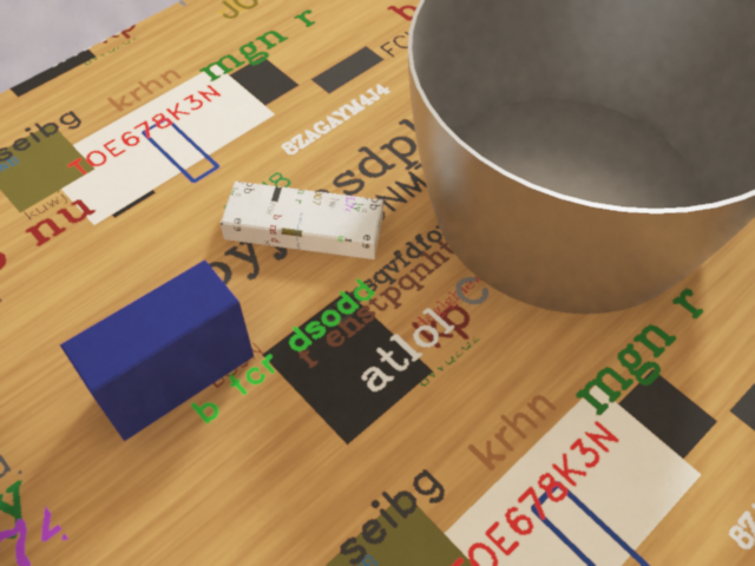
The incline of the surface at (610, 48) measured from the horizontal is 78 deg.
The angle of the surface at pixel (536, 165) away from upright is 90 deg.
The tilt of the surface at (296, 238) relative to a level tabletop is 88 deg.
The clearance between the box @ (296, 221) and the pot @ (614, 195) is 0.7 in.
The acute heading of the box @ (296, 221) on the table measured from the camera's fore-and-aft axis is 82 deg.
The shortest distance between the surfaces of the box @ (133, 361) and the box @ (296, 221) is 1.4 in.
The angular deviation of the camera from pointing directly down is 33 deg.
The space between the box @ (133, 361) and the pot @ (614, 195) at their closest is 3.1 in.
